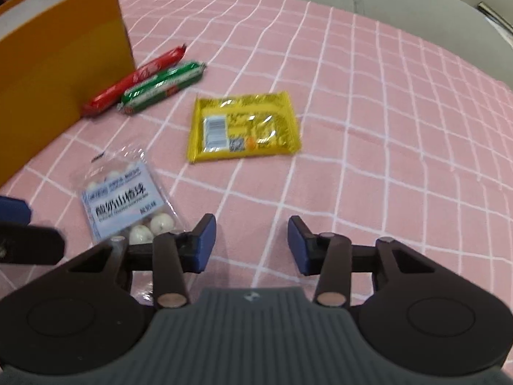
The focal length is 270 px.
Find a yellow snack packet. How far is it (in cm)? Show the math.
Pixel: (243, 128)
Opposite edges: (189, 131), (298, 122)
Apparent size = √((298 - 189)² + (131 - 122)²) = 109 px
Real size ≈ 8.6 cm
Distance = focal length · real size / apparent size = 270 · 8.6 / 109 = 21.3 cm
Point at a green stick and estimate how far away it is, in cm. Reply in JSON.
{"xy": [163, 86], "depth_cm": 22.9}
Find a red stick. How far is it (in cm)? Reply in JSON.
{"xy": [134, 81], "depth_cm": 22.8}
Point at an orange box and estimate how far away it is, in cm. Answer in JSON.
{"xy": [38, 65], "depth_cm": 15.7}
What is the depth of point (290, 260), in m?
0.158
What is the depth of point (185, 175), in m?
0.192
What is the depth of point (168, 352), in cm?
3.8
